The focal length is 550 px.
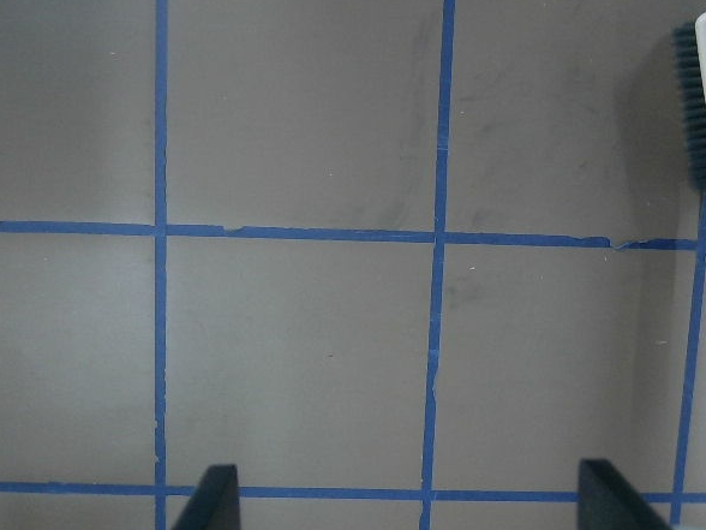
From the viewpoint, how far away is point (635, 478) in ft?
1.683

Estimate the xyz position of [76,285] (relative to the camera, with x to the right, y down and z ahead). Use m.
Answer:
(-0.244, 0.018, 0.497)

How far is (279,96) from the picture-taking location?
0.481m

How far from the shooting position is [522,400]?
19.95 inches

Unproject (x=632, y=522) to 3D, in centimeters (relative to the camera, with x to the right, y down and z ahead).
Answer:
(5.9, 5.4, 11.4)

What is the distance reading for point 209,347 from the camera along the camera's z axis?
1.648 feet

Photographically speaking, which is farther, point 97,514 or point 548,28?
point 97,514

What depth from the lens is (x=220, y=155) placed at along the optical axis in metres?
0.486

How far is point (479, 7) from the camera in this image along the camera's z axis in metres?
0.473

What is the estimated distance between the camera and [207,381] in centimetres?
50.5

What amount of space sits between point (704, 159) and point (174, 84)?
1.506 feet

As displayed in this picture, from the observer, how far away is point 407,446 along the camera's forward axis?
20.10 inches

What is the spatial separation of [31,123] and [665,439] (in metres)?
0.636

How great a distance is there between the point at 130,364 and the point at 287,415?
148 millimetres

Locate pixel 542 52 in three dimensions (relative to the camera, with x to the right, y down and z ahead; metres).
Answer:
(0.164, -0.184, 0.477)

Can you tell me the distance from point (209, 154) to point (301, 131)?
8.2cm

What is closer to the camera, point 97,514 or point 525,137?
point 525,137

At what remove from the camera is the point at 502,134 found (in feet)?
1.587

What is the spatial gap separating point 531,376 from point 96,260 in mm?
404

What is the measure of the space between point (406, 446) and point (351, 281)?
0.530 feet
